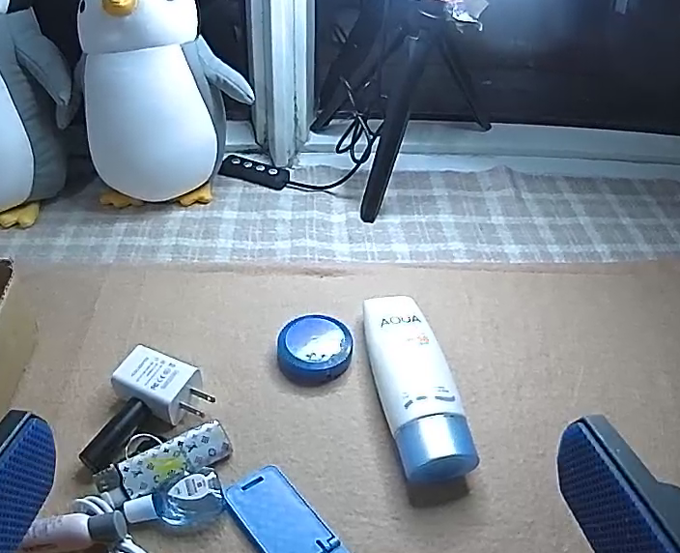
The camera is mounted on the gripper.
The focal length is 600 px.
(1) From where this photo was taken, how far away is the spot at x=530, y=27?
Solution: 549 mm
(2) For this image, determine the depth of the spot at x=662, y=21.
Solution: 538 mm
(3) Tell me if the spot at x=179, y=110 is farther away than the spot at x=116, y=385. (Y/N)
Solution: Y
(4) As seen in the photo, which lies farther from the camera: the spot at x=670, y=477 or the spot at x=223, y=310?
Solution: The spot at x=223, y=310
(5) How far off is the spot at x=354, y=338 from whoever took this picture?
Solution: 407 mm
